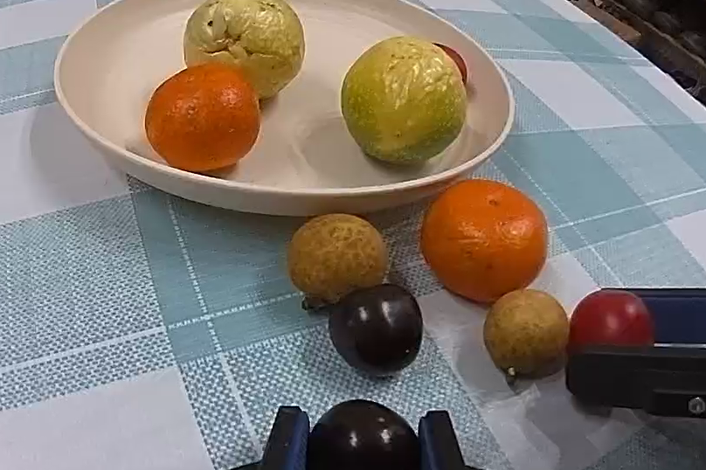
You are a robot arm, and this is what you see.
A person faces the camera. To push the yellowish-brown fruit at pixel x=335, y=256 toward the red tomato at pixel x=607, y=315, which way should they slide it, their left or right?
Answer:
left
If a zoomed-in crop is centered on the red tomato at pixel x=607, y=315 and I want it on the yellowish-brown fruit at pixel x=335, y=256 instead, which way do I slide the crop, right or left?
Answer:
left
